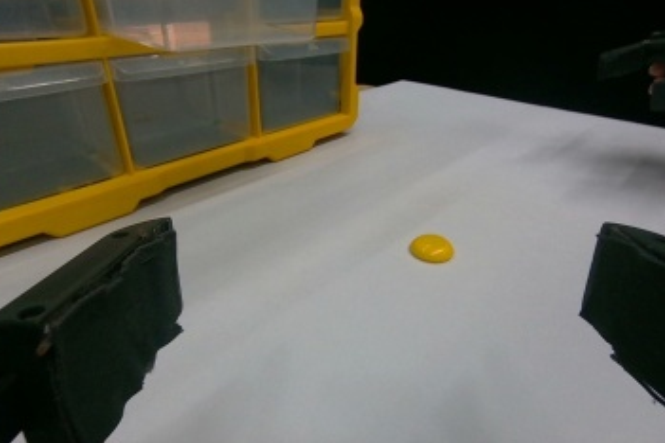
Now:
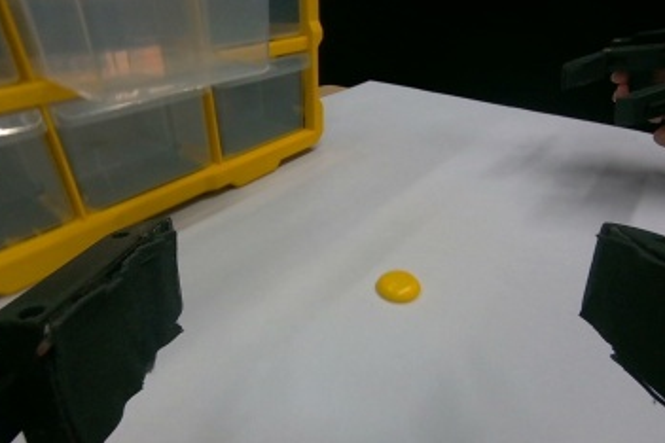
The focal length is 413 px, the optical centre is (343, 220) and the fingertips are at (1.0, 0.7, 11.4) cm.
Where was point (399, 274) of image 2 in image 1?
[433, 238]
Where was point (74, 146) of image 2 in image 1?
[128, 105]
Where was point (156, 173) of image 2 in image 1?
[199, 139]
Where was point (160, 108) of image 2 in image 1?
[207, 77]
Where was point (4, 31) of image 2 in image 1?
out of view
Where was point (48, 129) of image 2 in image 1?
[107, 81]
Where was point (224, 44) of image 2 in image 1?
[271, 20]
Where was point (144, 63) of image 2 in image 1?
[195, 34]
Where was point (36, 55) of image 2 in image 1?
[105, 10]
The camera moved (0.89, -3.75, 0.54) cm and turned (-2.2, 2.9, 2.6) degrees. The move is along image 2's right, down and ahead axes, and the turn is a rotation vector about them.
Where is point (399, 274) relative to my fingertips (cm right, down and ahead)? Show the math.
In image 1: (433, 238)
Lens distortion: small
With the camera's turn undone = (433, 238) rotated by (2.2, -2.9, -2.6) degrees = (412, 218)
Parallax in y = 218 - 274 = -56 px
Pixels from centre = 218 - 220 = -2 px
Depth = (focal length × move down - pixels from centre × move ahead) / parallax = (413 × (-3.75) - (-2) × 0.54) / (-56) = (-1548.75 - (-1.08)) / (-56) = -1547.67 / (-56) = 27.6 cm
Right of the camera = (x - centre x) × depth / focal length = (399 - 343) × 27.6 / 413 = 3.7 cm
Down from the camera = (y - centre y) × depth / focal length = (274 - 220) × 27.6 / 413 = 3.6 cm
From the fingertips = (right, down, depth) - fingertips = (3.7, 3.6, 27.6) - (1.0, 0.7, 11.4) = (2.7, 2.9, 16.2) cm
Between the fingers? no
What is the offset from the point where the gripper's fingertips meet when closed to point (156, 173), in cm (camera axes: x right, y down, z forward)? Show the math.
In image 1: (199, 139)
Lens distortion: small
With the camera's turn undone = (199, 139) rotated by (2.2, -2.9, -2.6) degrees = (170, 128)
Parallax in y = 128 - 173 = -45 px
Pixels from centre = 128 - 220 = -92 px
Depth = (focal length × move down - pixels from centre × move ahead) / parallax = (413 × (-3.75) - (-92) × 0.54) / (-45) = (-1548.75 - (-49.68)) / (-45) = -1499.07 / (-45) = 33.3 cm
Right of the camera = (x - centre x) × depth / focal length = (156 - 343) × 33.3 / 413 = -15.1 cm
Down from the camera = (y - centre y) × depth / focal length = (173 - 220) × 33.3 / 413 = -3.8 cm
From the fingertips = (right, down, depth) - fingertips = (-15.1, -3.8, 33.3) - (1.0, 0.7, 11.4) = (-16.1, -4.5, 21.9) cm
Between the fingers? no
